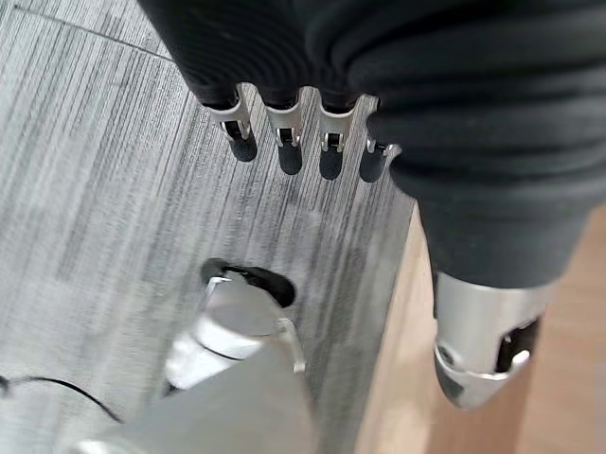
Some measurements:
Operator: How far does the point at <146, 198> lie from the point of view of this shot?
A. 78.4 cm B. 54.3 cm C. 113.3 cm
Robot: B
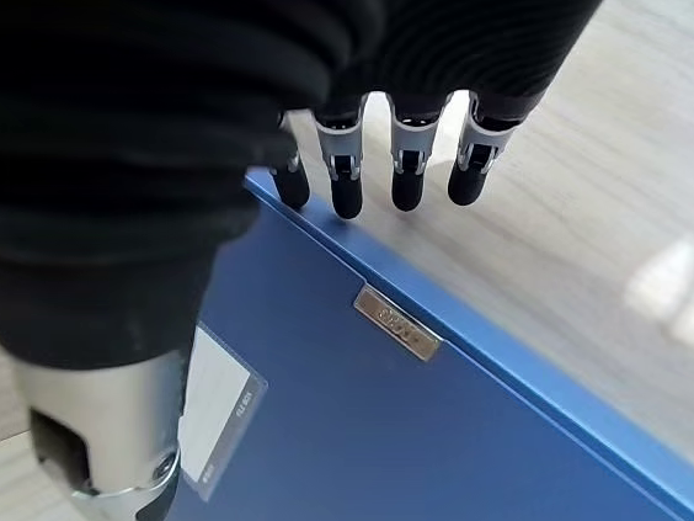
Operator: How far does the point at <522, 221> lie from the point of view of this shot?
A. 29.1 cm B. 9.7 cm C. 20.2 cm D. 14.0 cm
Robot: C
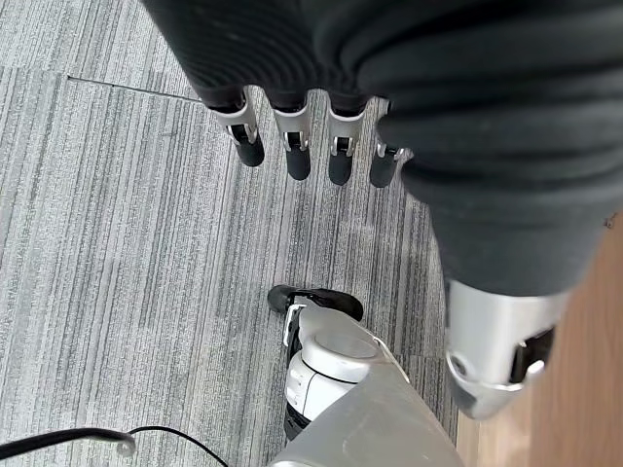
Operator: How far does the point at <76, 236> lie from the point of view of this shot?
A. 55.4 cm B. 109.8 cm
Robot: A
